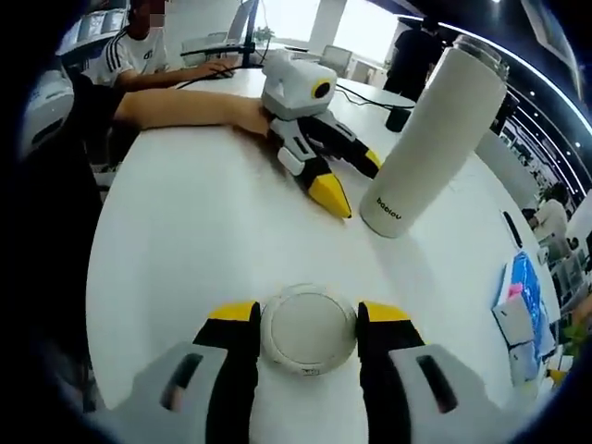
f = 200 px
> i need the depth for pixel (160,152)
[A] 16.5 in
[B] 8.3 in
B
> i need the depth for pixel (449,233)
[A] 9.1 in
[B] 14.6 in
A
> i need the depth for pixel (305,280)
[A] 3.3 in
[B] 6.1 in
B
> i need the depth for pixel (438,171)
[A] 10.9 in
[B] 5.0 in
B
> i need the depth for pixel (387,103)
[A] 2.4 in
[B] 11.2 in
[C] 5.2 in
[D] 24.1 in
D
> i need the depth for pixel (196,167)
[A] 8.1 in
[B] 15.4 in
A
